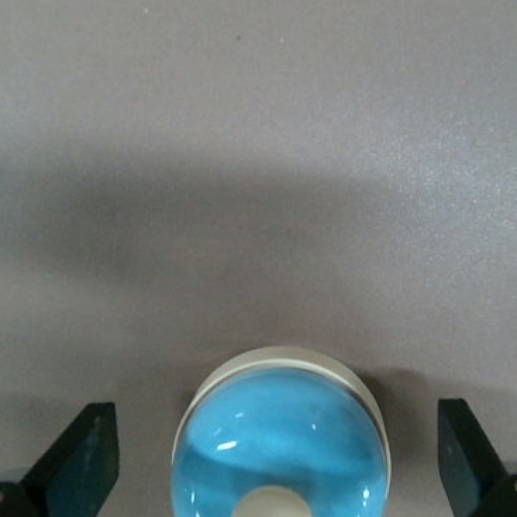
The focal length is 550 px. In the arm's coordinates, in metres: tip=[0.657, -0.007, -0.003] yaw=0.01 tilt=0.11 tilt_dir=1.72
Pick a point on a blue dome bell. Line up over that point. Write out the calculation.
Blue dome bell: at (279, 461)
Where the gripper would land: (277, 410)
Gap right in the image ≈ 0.002 m
Gap up in the image ≈ -0.001 m
Image right, in the arm's axes = (cos(yaw), sin(yaw)) = (cos(0.01), sin(0.01)) = (1.000, 0.010)
Image up, in the arm's axes = (-sin(yaw), cos(yaw)) = (-0.010, 1.000)
Move = gap right × image right + gap up × image up = 0.002 × (1.000, 0.010) + (-0.001) × (-0.010, 1.000) = (0.002, -0.001) m
Goal = tip + move = (0.657, -0.007) + (0.002, -0.001) = (0.659, -0.008) m
Length of the move = √(0.002² + (-0.001)²) = 0.002 m
Lined up before the move (within 0.02 m)? 0.002 < 0.02, so yes
